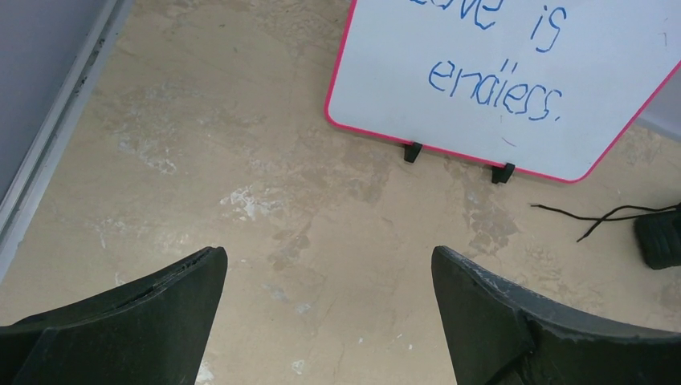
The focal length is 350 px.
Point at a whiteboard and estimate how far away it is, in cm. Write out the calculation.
Pixel: (504, 82)
Edges: (328, 91), (656, 91)
Apparent size = 656 - 328 = 328 px
Actual size ≈ 42.8 cm
Distance = focal length * actual size / apparent size = 350 * 42.8 / 328 = 45.7 cm
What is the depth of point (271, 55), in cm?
48.5
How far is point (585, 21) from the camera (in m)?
0.39
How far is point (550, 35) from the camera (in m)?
0.40
